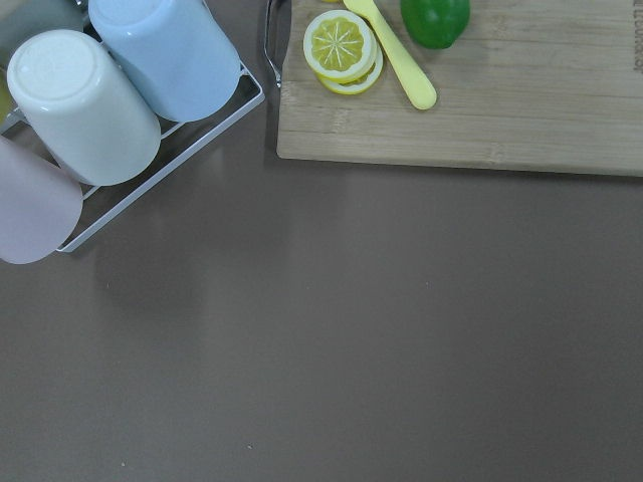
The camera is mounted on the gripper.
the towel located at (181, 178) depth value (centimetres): Not in the image.
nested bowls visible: Nope.
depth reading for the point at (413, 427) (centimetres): 38.8
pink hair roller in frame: Nope.
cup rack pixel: (179, 153)
